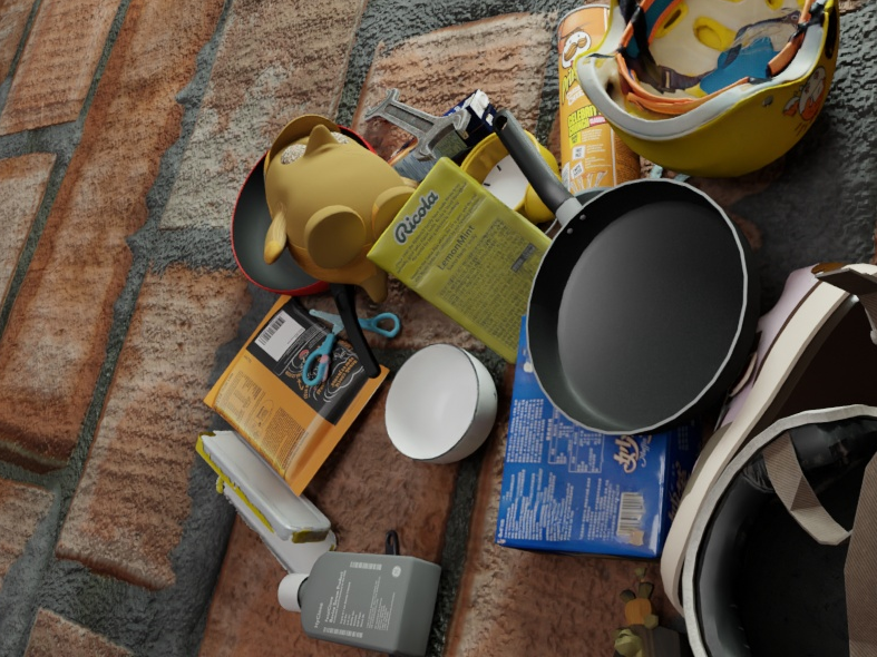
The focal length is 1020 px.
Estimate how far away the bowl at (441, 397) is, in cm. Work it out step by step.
Opposite edges: (441, 344), (441, 464)
Physical span across the line of sight ≈ 11.5 cm
Span in the image = 464 - 344 = 120 px
Depth = focal length * physical span / span in the image = 1020 * 11.5 / 120 = 97.8 cm
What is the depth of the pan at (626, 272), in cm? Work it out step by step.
Opposite edges: (499, 112), (701, 413)
Physical span across the line of sight ≈ 30.2 cm
Span in the image = sqrt((701 - 499)^2 + (413 - 112)^2) = 362 px
Depth = focal length * physical span / span in the image = 1020 * 30.2 / 362 = 85.1 cm
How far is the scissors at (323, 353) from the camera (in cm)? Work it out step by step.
Opposite edges: (302, 382), (399, 318)
Physical span across the line of sight ≈ 12.7 cm
Span in the image = sqrt((399 - 302)^2 + (382 - 318)^2) = 116 px
Depth = focal length * physical span / span in the image = 1020 * 12.7 / 116 = 111.7 cm
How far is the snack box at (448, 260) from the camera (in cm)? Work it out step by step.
Opposite edges: (371, 247), (516, 357)
Physical span across the line of sight ≈ 17.2 cm
Span in the image = sqrt((516 - 371)^2 + (357 - 247)^2) = 182 px
Depth = focal length * physical span / span in the image = 1020 * 17.2 / 182 = 96.4 cm
